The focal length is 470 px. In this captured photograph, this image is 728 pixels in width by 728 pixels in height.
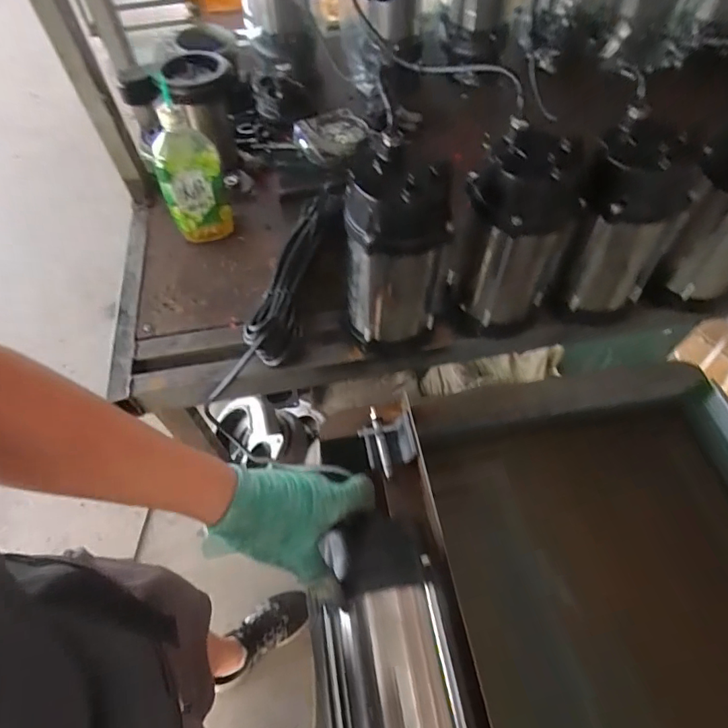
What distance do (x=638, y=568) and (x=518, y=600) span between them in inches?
7.52

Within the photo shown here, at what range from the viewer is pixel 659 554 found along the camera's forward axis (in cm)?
73.7

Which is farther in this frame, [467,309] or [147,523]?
[147,523]

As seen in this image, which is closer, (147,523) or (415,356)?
(415,356)

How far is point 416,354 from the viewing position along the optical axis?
71.0cm

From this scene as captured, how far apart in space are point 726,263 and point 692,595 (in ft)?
1.610

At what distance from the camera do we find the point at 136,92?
2.818 feet

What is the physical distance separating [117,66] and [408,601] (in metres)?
1.097

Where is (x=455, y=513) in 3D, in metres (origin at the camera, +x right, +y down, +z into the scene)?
(0.159, 0.258, 0.821)

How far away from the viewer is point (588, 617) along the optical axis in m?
0.733

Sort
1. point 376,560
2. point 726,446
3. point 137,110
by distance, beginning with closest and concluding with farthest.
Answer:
point 376,560 < point 726,446 < point 137,110

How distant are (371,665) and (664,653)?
53.7cm

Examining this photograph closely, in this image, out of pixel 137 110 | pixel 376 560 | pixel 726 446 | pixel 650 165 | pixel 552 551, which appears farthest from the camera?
pixel 137 110

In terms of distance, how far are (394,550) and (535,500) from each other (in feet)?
1.510

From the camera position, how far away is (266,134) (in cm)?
102.1

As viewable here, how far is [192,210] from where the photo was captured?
2.605 ft

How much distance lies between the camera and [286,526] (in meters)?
0.388

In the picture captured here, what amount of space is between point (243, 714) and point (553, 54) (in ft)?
5.747

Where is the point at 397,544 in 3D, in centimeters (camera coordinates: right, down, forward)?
(3.2, 16.8, 44.1)

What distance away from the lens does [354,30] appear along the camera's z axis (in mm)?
1261

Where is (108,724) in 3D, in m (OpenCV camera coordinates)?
(-0.166, 0.235, 0.308)

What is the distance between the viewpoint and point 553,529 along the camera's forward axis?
794 millimetres

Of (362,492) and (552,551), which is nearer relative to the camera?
(362,492)
